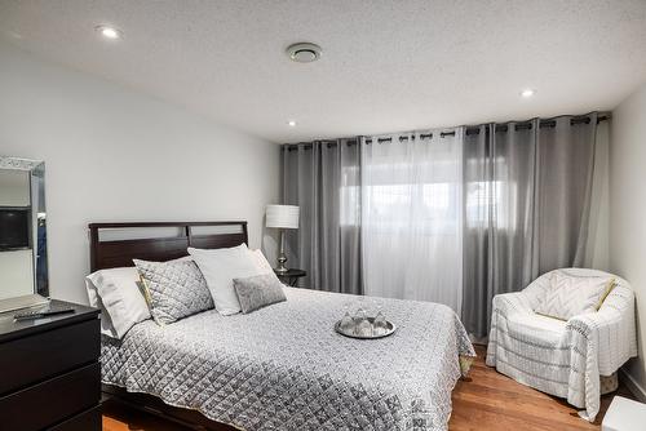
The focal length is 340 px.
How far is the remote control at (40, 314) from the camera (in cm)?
176.4
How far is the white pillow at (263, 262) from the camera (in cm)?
337.5
